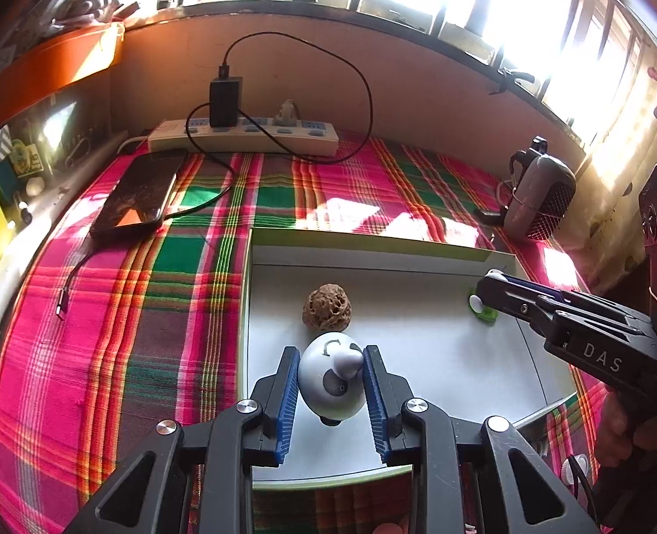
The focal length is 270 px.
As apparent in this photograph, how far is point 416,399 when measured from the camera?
75mm

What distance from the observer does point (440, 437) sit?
2.29 inches

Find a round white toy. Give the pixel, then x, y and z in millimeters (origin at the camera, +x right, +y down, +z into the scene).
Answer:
[332, 382], at (2, 48, 105)

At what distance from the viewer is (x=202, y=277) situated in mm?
178

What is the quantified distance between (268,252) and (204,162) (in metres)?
0.188

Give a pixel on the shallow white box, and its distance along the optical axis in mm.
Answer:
[440,365], 168 mm

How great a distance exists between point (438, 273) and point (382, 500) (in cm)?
18.4

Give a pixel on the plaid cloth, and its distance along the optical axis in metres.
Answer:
[110, 338], 0.131 metres

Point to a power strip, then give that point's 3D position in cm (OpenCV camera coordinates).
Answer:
(242, 138), at (-10.7, -16.2, 30.1)

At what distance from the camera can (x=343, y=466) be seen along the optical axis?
0.115m

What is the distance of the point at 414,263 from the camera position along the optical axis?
211 millimetres

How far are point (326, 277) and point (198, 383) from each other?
0.373 feet

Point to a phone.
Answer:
[139, 200]

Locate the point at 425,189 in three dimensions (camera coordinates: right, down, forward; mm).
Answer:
(132, -108, 344)

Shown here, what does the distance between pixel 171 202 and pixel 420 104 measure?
1.385ft

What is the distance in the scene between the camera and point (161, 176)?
23.3cm

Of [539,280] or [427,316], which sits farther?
[539,280]

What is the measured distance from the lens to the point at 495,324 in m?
0.202

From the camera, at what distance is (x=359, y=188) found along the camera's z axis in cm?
29.7

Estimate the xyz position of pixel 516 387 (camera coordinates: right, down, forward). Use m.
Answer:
(0.153, 0.094, 0.164)

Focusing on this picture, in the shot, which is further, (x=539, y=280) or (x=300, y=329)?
(x=539, y=280)

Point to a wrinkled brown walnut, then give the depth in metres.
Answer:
(326, 311), 0.151 metres

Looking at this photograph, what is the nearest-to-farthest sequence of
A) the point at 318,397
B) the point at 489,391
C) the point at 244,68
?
the point at 318,397
the point at 489,391
the point at 244,68
